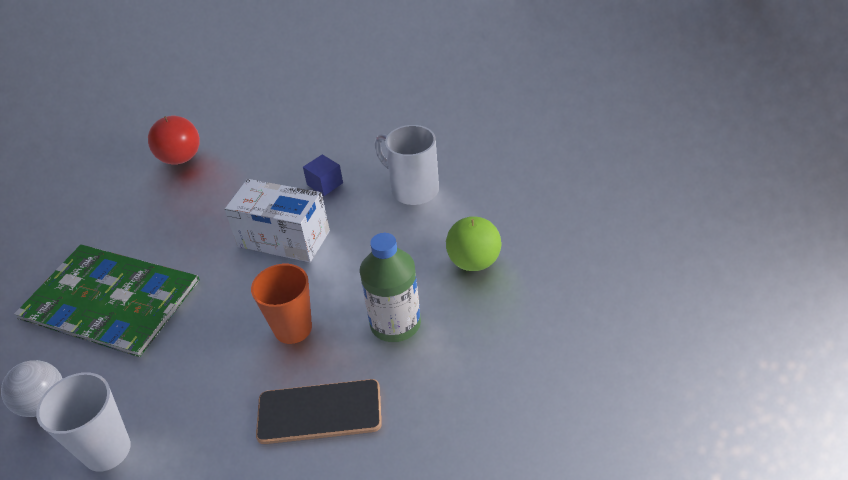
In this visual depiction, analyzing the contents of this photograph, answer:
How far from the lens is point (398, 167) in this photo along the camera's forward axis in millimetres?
1110

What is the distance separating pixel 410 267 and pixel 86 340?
1.471 feet

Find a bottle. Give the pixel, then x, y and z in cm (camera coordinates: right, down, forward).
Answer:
[390,290], at (-3.9, 5.9, 90.5)

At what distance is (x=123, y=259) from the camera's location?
1100 millimetres

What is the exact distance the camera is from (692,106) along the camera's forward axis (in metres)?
1.279

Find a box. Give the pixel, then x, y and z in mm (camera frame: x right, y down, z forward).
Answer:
(278, 219), at (-196, -28, 1040)

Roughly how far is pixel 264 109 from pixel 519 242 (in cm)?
55.1

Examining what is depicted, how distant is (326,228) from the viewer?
3.653 ft

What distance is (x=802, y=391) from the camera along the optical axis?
0.883 m

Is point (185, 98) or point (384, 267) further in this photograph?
point (185, 98)

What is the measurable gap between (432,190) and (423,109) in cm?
23.2

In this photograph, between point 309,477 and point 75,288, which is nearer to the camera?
point 309,477

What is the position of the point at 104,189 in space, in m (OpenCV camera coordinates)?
(-0.511, -0.081, 1.232)

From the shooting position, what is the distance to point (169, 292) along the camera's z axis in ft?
3.438

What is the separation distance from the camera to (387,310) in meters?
0.930

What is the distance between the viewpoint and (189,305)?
104.3 cm

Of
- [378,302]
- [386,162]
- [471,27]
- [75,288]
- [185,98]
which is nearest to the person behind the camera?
[378,302]

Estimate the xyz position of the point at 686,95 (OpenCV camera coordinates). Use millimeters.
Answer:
(444, -244, 1302)

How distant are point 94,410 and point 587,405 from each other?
0.566m
